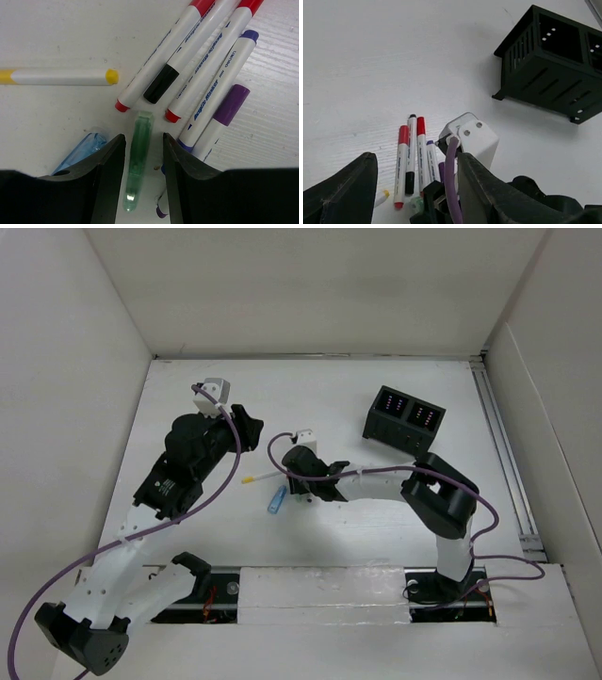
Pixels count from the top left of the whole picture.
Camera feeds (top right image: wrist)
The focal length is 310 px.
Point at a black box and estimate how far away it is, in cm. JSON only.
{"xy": [566, 65], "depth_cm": 44.9}
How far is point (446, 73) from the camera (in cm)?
53.9
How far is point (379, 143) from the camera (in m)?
0.447
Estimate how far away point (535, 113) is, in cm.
56.6
